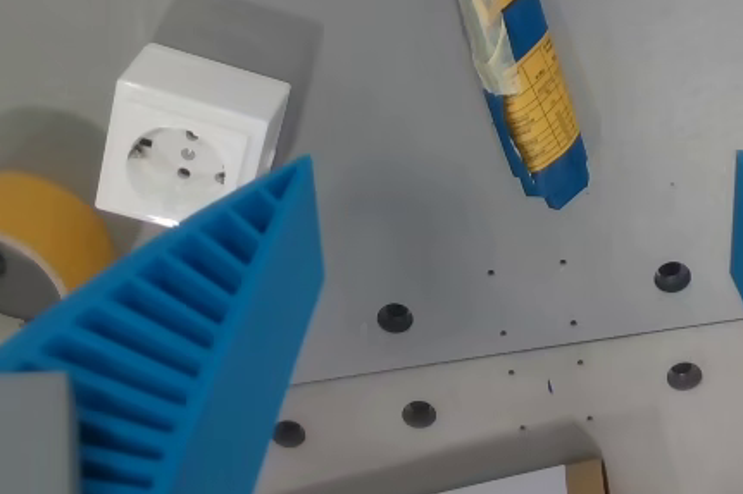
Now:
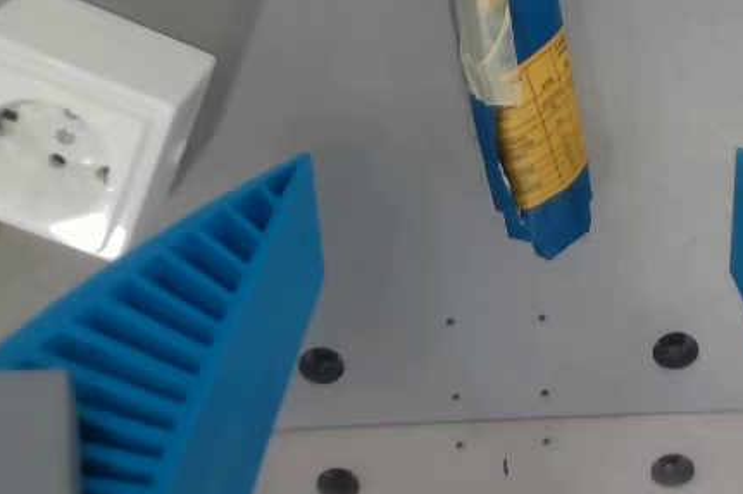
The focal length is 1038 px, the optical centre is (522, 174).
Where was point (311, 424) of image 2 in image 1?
[391, 366]
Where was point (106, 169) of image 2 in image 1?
[222, 174]
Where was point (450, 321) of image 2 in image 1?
[490, 272]
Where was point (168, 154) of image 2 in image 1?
[264, 159]
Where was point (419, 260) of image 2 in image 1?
[461, 225]
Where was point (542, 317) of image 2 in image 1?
[562, 262]
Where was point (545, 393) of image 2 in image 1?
[573, 323]
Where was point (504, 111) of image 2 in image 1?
[509, 98]
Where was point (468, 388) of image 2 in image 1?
[511, 325]
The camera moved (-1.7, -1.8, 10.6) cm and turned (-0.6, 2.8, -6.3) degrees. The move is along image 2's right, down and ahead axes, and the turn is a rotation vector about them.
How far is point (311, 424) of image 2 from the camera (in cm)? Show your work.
Same point in image 1: (391, 366)
Lens distortion: small
With the camera's turn undone = (391, 366) rotated by (0.6, -2.8, 6.3) degrees = (320, 338)
Disparity in y = 338 - 424 = -86 px
Pixels from centre = 338 - 174 = 164 px
Depth = (focal length * move down - pixels from centre * move ahead) / disparity = (1038 * (-1.8) - 164 * 10.6) / (-86) = (-1868.4 - 1738.4) / (-86) = -3606.8 / (-86) = 41.9 cm
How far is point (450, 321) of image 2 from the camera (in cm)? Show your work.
Same point in image 1: (490, 272)
Lens distortion: small
With the camera's turn undone = (490, 272) rotated by (0.6, -2.8, 6.3) degrees = (429, 254)
Disparity in y = 254 - 321 = -67 px
Pixels from centre = 254 - 174 = 80 px
Depth = (focal length * move down - pixels from centre * move ahead) / disparity = (1038 * (-1.8) - 80 * 10.6) / (-67) = (-1868.4 - 848) / (-67) = -2716.4 / (-67) = 40.5 cm
